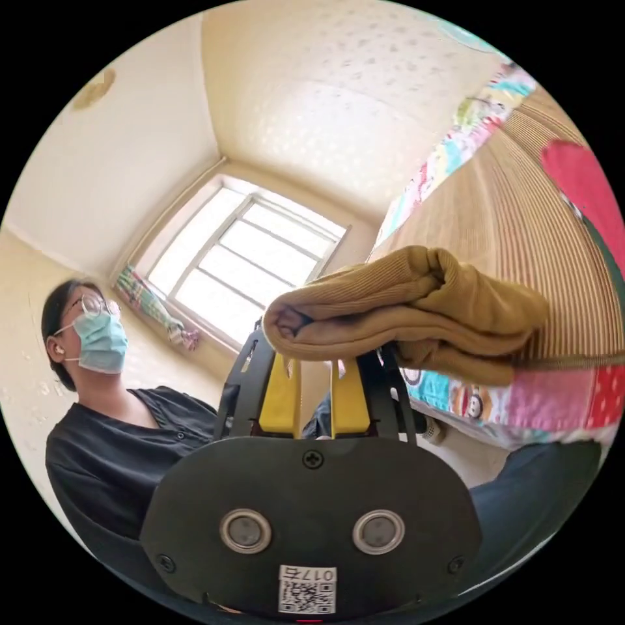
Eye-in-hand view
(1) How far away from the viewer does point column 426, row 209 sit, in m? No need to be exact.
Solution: 0.61 m
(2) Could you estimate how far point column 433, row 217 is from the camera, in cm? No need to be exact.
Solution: 51 cm
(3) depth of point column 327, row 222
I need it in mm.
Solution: 1988 mm
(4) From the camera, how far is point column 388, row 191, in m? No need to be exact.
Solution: 1.41 m
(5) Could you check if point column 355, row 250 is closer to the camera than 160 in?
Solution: yes
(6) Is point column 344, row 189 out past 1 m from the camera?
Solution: yes
